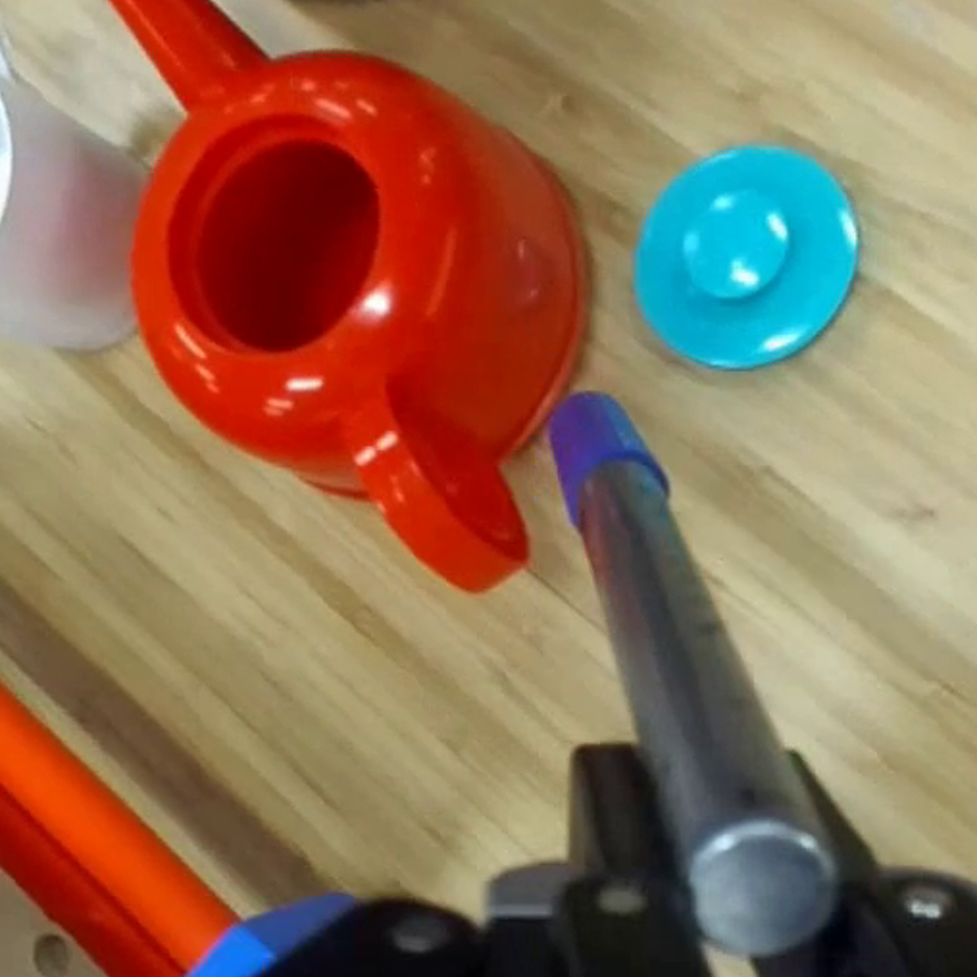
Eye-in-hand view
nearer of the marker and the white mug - the marker
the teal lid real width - 6cm
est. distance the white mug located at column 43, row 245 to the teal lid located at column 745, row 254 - 19cm
